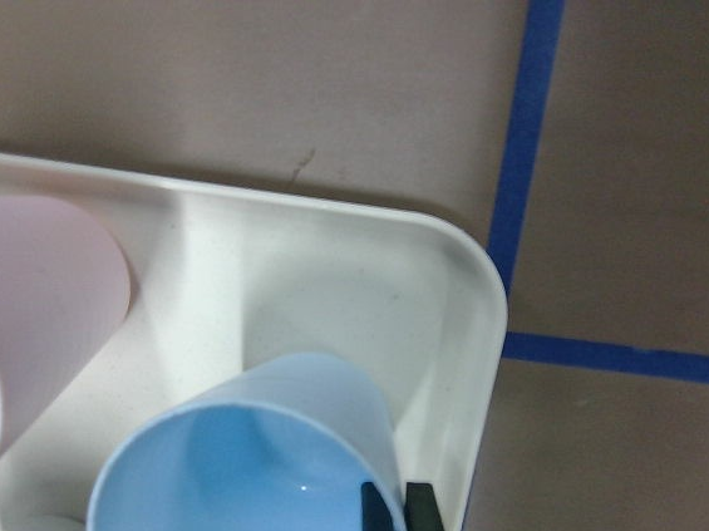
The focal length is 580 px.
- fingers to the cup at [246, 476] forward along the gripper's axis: 41mm.
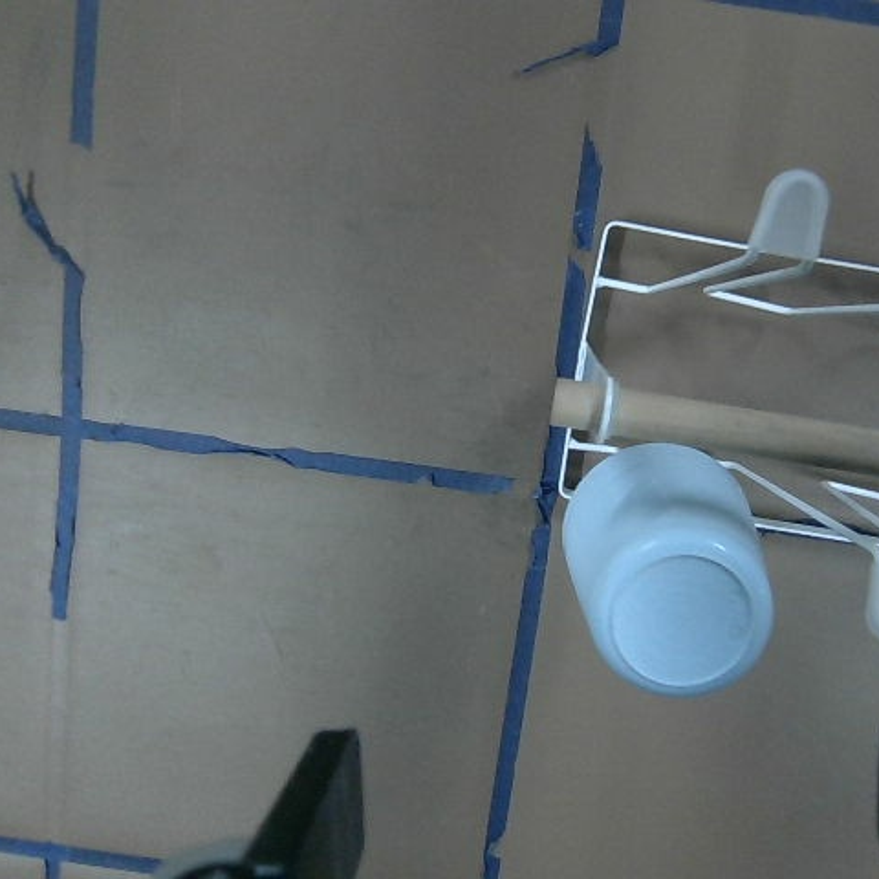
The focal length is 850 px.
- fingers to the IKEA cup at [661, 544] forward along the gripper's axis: 101mm.
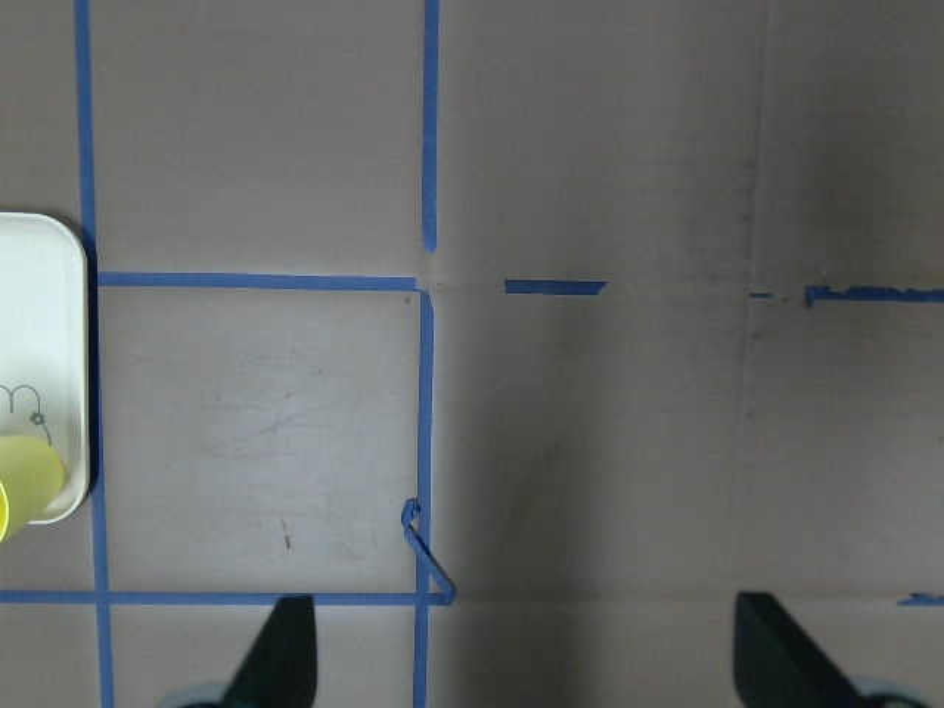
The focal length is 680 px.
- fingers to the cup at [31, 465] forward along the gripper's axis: 297mm.
